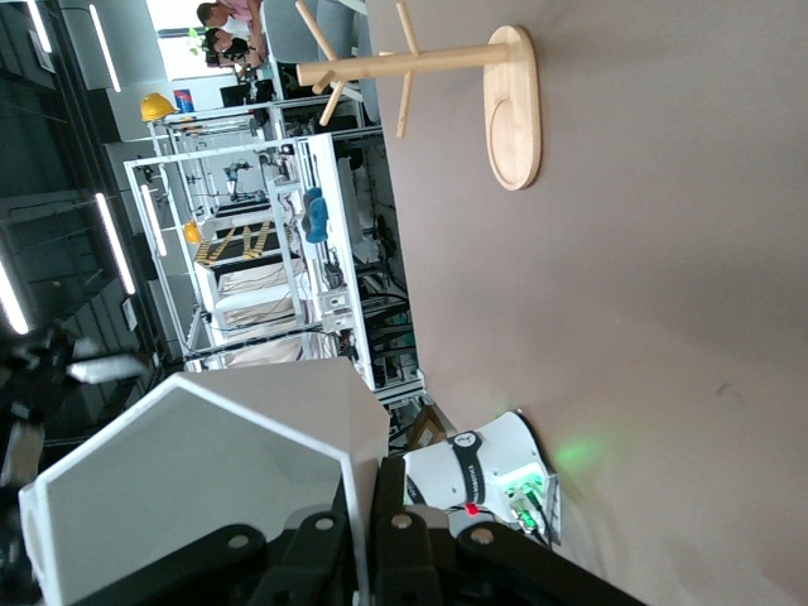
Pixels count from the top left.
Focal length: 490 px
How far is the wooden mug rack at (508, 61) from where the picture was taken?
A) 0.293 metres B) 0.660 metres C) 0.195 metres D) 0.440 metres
B

